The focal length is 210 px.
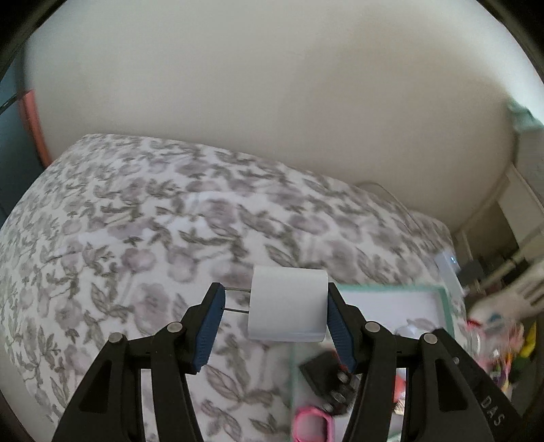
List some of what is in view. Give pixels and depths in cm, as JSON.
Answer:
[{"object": "floral blanket", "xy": [136, 238], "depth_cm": 29.3}, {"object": "white plug block", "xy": [287, 306], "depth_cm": 10.2}]

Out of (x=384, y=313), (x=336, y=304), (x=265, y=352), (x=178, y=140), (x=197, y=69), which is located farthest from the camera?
(x=178, y=140)

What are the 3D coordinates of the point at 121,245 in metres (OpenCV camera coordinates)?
(-0.248, 0.019, 0.281)

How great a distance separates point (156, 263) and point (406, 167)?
1.780 feet

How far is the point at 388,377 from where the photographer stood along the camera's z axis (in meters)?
0.047

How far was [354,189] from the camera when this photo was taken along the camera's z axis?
0.439 meters

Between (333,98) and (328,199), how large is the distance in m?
0.214

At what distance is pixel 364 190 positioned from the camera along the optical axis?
17.56 inches

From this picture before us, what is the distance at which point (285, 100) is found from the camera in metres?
0.374

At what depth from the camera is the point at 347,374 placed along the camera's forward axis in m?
0.177

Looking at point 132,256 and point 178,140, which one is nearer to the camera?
point 132,256

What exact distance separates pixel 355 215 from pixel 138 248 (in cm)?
39.8

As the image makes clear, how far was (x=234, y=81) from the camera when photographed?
0.363m

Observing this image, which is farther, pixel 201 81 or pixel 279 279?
pixel 201 81

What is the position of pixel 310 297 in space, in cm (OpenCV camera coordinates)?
(2.1, 3.3, 10.5)

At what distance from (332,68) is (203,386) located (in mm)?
552

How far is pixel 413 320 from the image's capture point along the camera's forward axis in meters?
0.267

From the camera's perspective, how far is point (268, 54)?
0.305 metres
